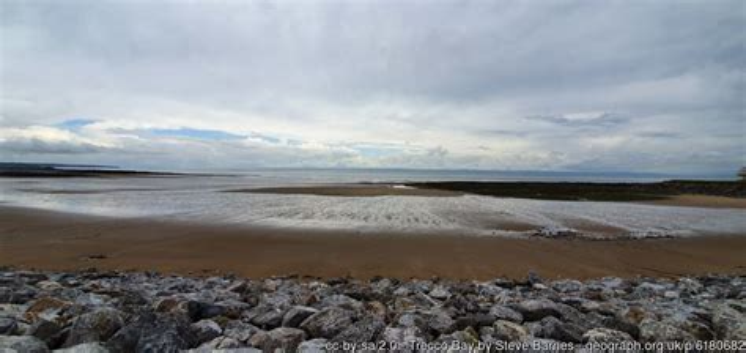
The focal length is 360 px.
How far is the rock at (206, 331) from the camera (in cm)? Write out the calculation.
Edges: (194, 338), (222, 329)
Physical span ≈ 33.7 cm
Span in pixels = √((222 - 194)² + (338 - 329)²) = 29 px
Distance from the camera = focal length × physical span / span in pixels = 360 × 33.7 / 29 = 418.3 cm
